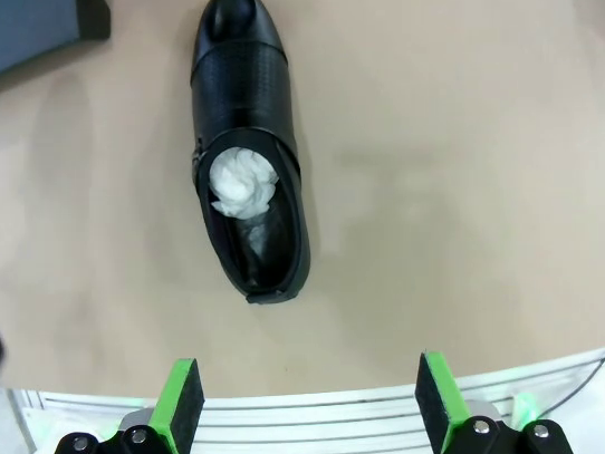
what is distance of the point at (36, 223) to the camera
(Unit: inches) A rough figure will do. 15 inches
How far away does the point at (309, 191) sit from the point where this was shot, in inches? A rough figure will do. 14 inches
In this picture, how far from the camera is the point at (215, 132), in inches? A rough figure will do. 11 inches
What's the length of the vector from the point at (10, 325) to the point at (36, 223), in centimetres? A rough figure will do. 14 centimetres
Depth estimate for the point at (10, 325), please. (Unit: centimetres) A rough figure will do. 40 centimetres
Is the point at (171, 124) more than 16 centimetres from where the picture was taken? Yes
